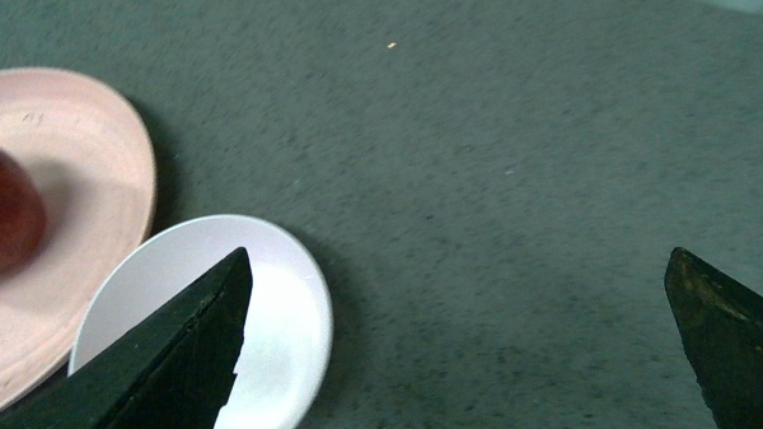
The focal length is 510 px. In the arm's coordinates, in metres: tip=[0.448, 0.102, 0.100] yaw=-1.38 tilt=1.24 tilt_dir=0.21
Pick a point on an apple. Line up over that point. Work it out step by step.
Apple: pixel (20, 201)
Where the gripper would land: below the picture
Error right in the picture ≈ -0.262 m
Error up in the picture ≈ 0.131 m
Picture right, in the arm's axes = (cos(yaw), sin(yaw)) = (cos(-1.38), sin(-1.38)) = (0.190, -0.982)
Picture up, in the arm's axes = (-sin(yaw), cos(yaw)) = (0.982, 0.190)
Move = error right × picture right + error up × picture up = -0.262 × (0.190, -0.982) + 0.131 × (0.982, 0.190) = (0.079, 0.282) m
New position = tip + move = (0.448, 0.102) + (0.079, 0.282) = (0.527, 0.384) m
Length of the move = √(0.079² + 0.282²) = 0.293 m
Already lined up (within 0.02 m)? 0.293 ≥ 0.02, so no
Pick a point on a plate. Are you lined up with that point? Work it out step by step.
Plate: pixel (78, 135)
Where the gripper would land: below the picture
Error right in the picture ≈ -0.265 m
Error up in the picture ≈ 0.202 m
Picture right, in the arm's axes = (cos(yaw), sin(yaw)) = (cos(-1.38), sin(-1.38)) = (0.190, -0.982)
Picture up, in the arm's axes = (-sin(yaw), cos(yaw)) = (0.982, 0.190)
Move = error right × picture right + error up × picture up = -0.265 × (0.190, -0.982) + 0.202 × (0.982, 0.190) = (0.148, 0.299) m
New position = tip + move = (0.448, 0.102) + (0.148, 0.299) = (0.596, 0.401) m
Length of the move = √(0.148² + 0.299²) = 0.334 m
Lined up (within 0.02 m)? 0.334 ≥ 0.02, so no
